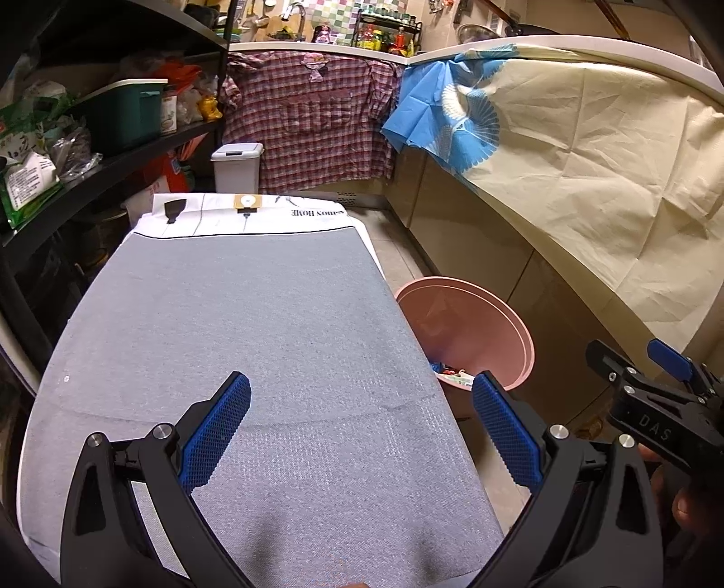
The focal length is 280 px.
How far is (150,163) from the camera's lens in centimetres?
58.1

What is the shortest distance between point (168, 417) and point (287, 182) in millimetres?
1206

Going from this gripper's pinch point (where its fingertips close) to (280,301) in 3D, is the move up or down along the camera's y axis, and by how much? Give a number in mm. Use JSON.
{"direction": "up", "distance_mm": 26}

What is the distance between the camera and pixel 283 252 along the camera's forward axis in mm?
423

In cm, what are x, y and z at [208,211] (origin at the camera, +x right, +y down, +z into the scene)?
(-30.4, -16.5, 47.4)

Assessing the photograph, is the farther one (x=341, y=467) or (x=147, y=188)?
(x=147, y=188)

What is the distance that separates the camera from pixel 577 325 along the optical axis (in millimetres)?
375

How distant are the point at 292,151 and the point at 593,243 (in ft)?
3.90

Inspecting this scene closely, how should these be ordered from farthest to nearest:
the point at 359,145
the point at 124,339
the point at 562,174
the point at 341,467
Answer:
the point at 359,145 > the point at 562,174 > the point at 124,339 > the point at 341,467

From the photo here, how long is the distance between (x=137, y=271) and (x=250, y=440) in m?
0.32

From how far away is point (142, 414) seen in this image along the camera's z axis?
0.18 m

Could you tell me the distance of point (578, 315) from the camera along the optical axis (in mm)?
374

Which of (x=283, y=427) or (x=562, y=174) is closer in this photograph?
(x=283, y=427)

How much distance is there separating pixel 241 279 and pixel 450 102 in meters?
0.72

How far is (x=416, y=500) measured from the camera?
17.4 centimetres

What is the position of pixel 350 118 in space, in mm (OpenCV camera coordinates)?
(-55, -784, 1065)

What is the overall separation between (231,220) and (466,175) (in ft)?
1.68

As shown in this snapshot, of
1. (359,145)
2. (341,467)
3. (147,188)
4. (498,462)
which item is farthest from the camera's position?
(359,145)

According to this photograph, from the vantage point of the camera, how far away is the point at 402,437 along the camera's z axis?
0.22m

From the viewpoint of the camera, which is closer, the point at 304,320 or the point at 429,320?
the point at 304,320

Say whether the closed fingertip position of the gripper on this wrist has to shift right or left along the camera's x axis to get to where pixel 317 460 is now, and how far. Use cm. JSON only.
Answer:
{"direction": "left", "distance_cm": 3.6}

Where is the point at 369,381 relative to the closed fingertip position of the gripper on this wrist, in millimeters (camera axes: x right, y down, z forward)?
(7, 49, 132)

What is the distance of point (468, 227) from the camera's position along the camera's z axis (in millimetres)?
698

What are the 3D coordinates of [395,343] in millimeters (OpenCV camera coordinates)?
(36, 53, 298)

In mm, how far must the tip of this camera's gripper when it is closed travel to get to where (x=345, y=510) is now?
132

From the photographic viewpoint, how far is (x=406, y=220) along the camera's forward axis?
1090mm

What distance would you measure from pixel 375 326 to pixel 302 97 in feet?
3.71
